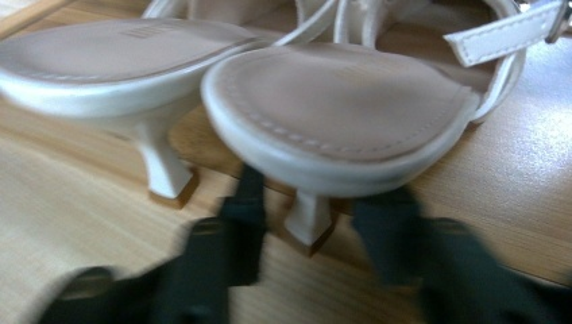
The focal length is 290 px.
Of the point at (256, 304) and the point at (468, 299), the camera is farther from the point at (256, 304).
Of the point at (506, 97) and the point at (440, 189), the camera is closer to the point at (440, 189).
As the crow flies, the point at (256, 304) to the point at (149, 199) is 6.9 centimeters.
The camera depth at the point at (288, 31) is 20.8 centimeters.
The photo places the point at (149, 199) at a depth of 13.4 centimeters.
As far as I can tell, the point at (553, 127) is 14.8 centimeters from the camera.
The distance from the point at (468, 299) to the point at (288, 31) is 19.8 centimeters.
